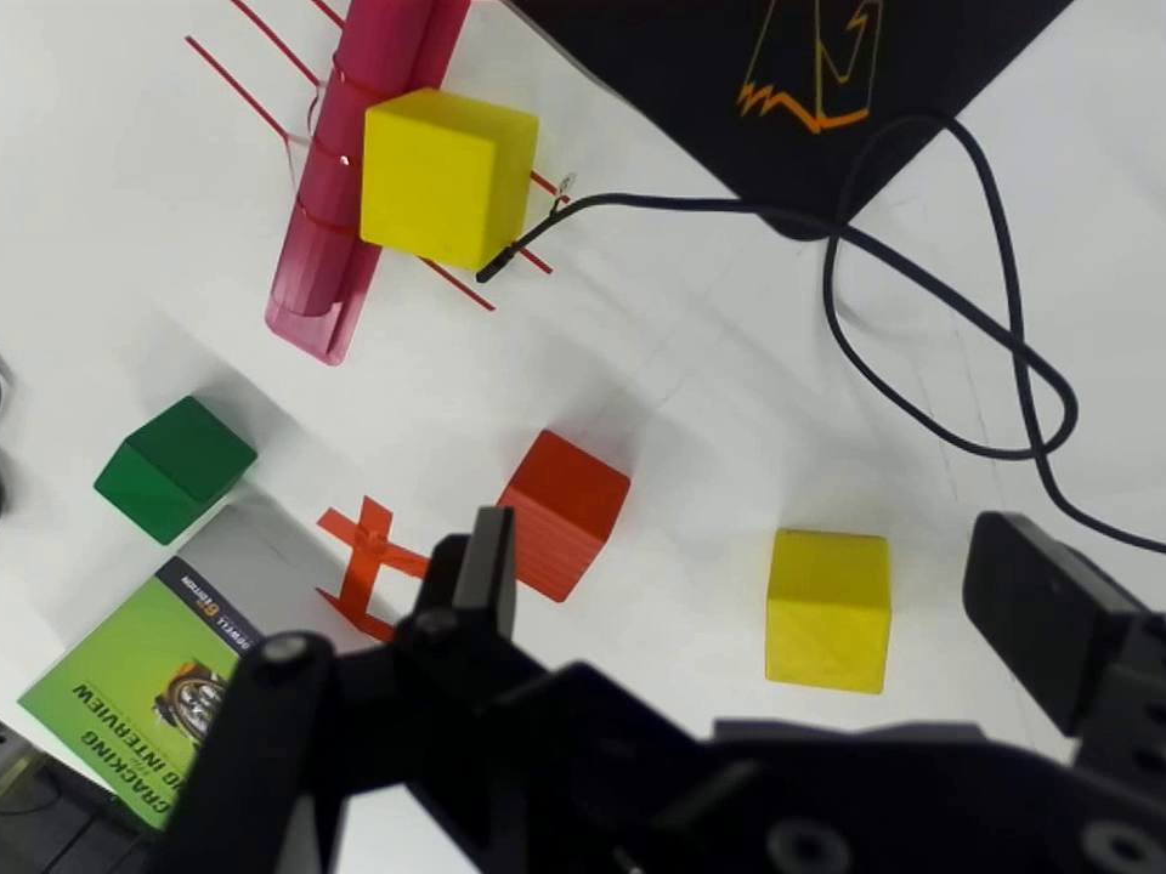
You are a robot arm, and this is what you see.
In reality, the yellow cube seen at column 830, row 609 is 5.1 cm wide.
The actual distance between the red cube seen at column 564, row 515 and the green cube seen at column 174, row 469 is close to 23.2 cm.
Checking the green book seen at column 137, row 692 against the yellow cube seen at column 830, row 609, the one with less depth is the yellow cube.
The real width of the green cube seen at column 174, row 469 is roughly 7.2 cm.
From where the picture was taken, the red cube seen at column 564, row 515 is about 39.1 cm away.
